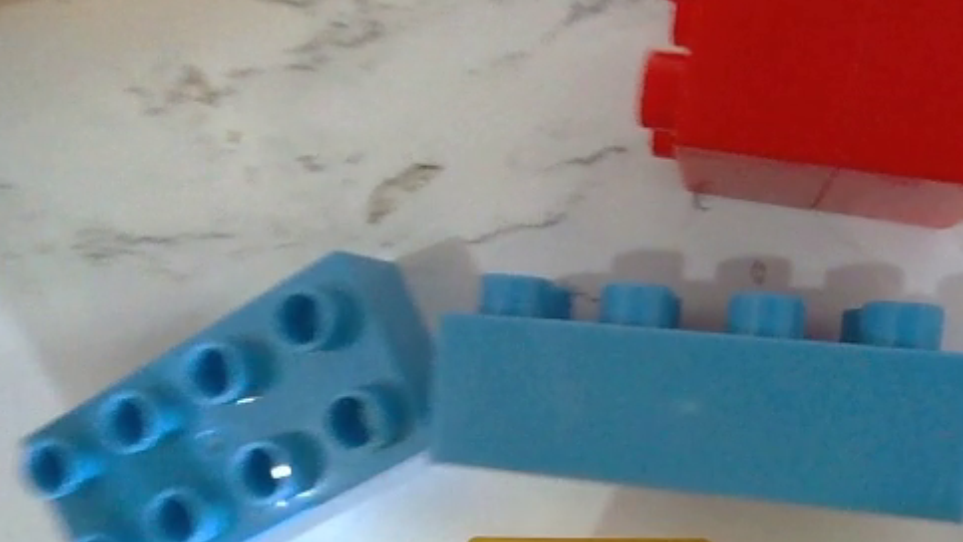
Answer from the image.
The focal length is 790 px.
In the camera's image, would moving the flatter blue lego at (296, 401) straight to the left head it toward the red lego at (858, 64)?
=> No.
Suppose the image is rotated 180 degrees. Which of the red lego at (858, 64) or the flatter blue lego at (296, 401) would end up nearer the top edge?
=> The flatter blue lego.
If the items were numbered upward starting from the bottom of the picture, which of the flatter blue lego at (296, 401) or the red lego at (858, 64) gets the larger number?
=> The red lego.
